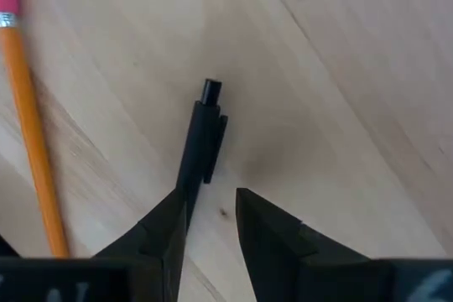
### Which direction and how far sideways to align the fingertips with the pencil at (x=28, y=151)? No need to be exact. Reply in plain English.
With respect to the gripper tips, the lateral displacement of the pencil at (x=28, y=151) is 9 cm left.

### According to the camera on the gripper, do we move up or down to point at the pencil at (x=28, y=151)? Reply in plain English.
Pointing the TCP at the pencil at (x=28, y=151) means moving it in the image up.

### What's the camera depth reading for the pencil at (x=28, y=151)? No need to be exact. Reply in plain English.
The photo places the pencil at (x=28, y=151) at a depth of 13 cm.

